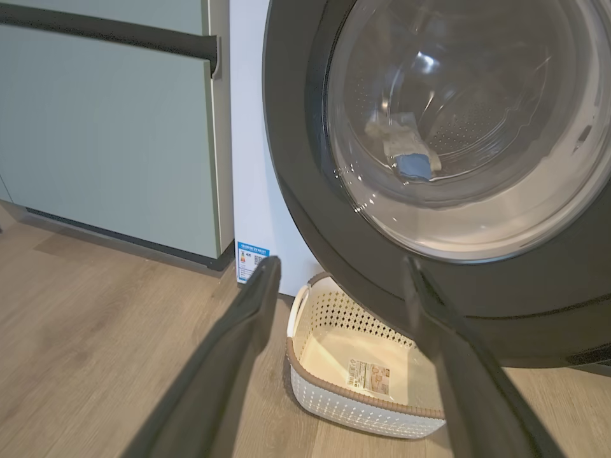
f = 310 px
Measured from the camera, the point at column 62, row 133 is 0.59 metres away.
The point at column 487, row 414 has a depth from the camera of 0.06 metres.
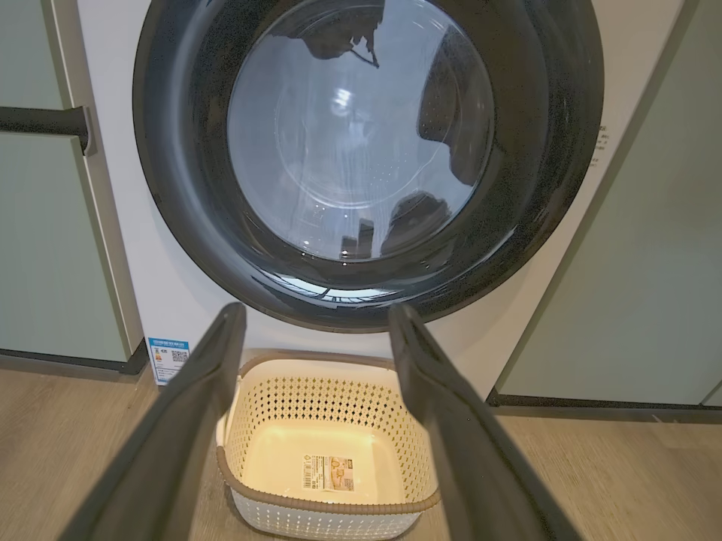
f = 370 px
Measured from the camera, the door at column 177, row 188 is 0.40 metres away.
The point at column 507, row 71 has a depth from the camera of 0.36 metres.
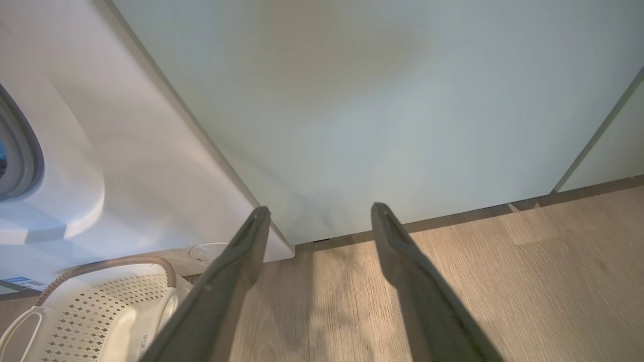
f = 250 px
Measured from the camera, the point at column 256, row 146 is 0.23 metres away.
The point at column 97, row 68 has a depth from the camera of 0.16 metres.
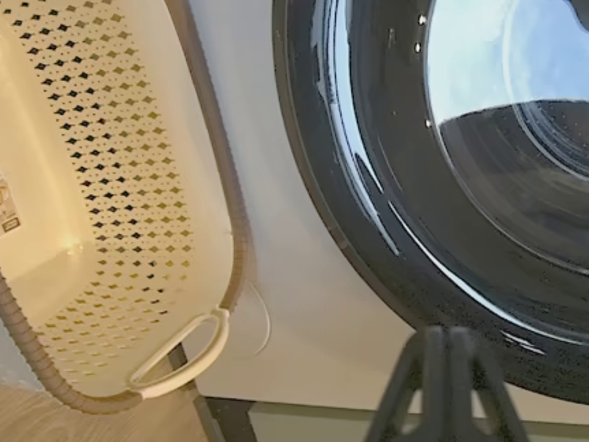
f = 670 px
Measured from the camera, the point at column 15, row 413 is 0.58 metres away.
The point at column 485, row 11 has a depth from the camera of 0.45 metres.
